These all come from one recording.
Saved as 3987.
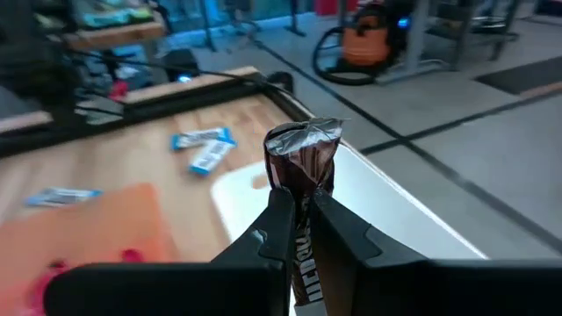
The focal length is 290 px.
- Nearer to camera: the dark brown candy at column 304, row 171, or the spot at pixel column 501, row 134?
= dark brown candy at column 304, row 171
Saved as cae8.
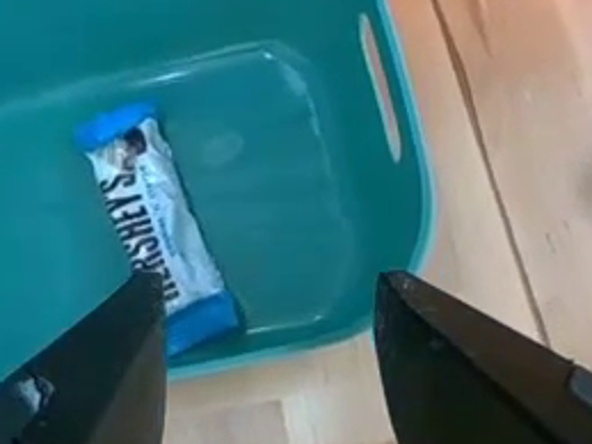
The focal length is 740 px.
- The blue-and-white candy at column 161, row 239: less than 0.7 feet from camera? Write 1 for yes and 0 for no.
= 0
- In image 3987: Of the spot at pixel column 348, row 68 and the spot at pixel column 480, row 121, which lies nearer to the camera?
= spot at pixel column 480, row 121
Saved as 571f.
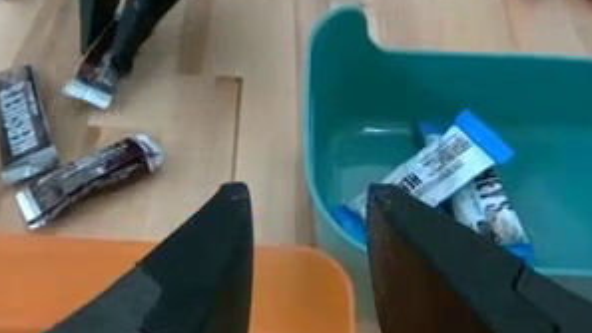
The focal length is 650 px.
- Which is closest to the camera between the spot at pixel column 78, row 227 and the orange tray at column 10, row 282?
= orange tray at column 10, row 282
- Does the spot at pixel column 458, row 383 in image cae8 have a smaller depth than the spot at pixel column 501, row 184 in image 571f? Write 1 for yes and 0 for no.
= 1
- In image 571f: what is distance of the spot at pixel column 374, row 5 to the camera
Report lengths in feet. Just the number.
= 1.5
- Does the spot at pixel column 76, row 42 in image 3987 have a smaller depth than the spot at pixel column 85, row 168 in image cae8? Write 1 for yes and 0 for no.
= 0
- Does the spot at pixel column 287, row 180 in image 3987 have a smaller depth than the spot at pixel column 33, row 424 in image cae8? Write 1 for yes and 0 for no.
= 0
